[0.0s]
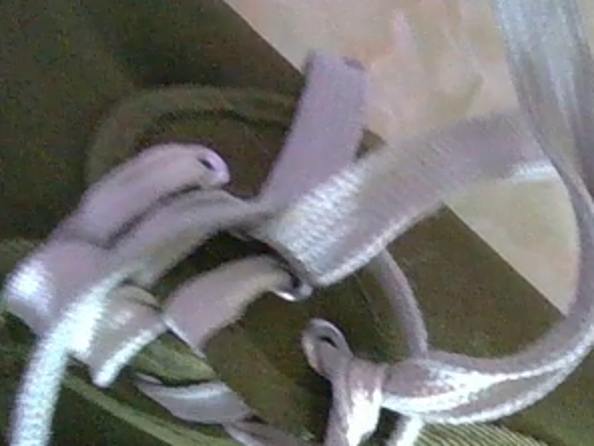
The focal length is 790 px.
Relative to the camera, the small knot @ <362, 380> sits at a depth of 100 mm.
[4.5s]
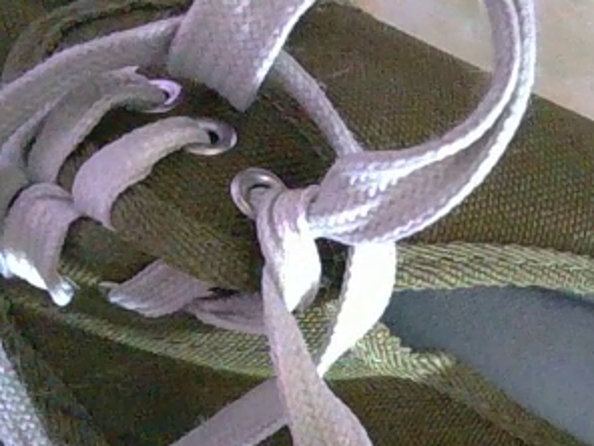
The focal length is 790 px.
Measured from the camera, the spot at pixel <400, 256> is 102 mm away.
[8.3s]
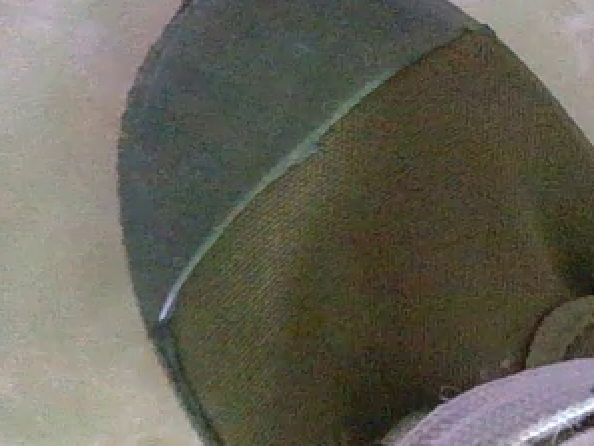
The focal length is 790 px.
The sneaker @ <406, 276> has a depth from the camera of 145 mm.
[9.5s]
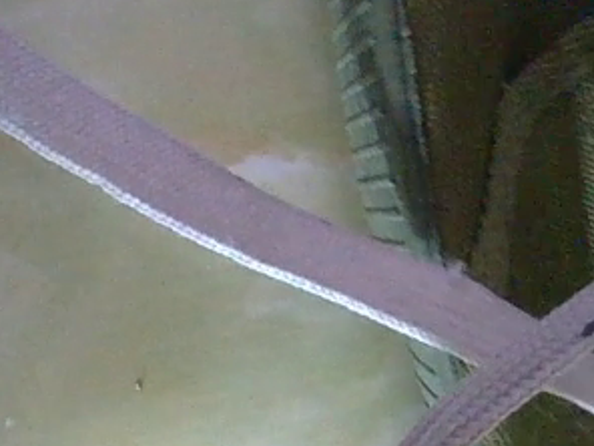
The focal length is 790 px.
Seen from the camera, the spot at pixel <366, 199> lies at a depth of 134 mm.
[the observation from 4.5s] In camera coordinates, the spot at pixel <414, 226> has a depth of 85 mm.
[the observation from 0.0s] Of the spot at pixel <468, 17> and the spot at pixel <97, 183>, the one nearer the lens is the spot at pixel <97, 183>.
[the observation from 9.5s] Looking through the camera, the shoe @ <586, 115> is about 112 mm away.
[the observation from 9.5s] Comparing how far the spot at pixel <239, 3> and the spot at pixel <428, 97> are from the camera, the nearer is the spot at pixel <428, 97>.
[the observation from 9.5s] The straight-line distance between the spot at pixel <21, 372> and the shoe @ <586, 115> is 91 mm.
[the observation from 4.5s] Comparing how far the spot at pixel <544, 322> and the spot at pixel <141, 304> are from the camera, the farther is the spot at pixel <544, 322>.
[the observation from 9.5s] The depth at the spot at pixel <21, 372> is 119 mm.
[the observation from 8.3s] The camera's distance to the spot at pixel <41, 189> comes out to 183 mm.
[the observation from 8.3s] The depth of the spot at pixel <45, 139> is 185 mm.
